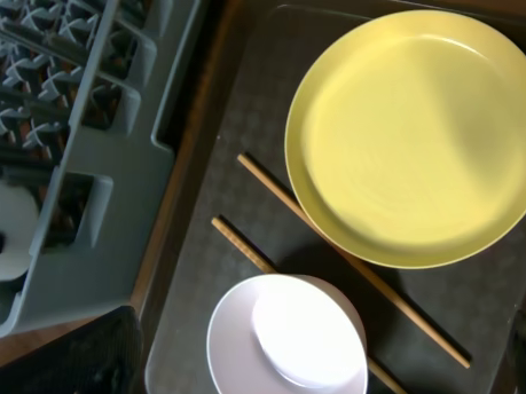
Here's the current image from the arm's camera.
1. Find how much the plate at (x=418, y=131) is above or below the end effector axis, per the wrist camera. Use millimeters. Roughly is fine.
Shift 5 mm up to line up.
2. Test item: indicate whether the plate at (x=418, y=131) is located left or right of the gripper.
Looks like right.
3. How far must the end effector move forward until its tips are level with the plate at (x=418, y=131), in millimeters? Roughly is fine.
207 mm ahead.
